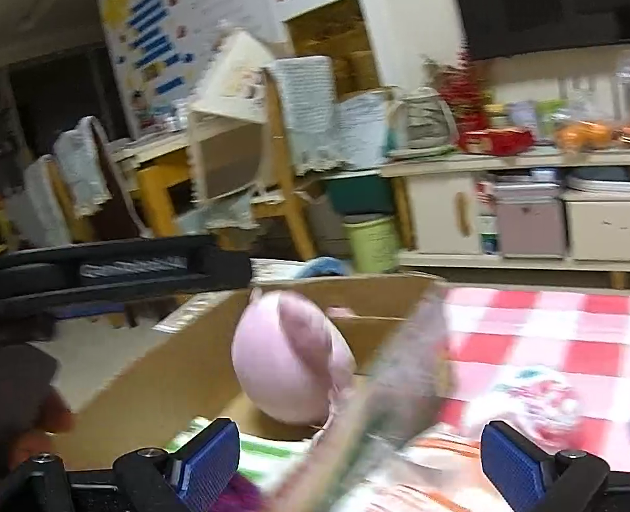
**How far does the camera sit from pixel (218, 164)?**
5.4 feet

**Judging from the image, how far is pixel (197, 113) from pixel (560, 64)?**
3.8 feet

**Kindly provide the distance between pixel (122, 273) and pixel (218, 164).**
5.0 feet

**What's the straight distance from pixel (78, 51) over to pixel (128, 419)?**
15.8 feet

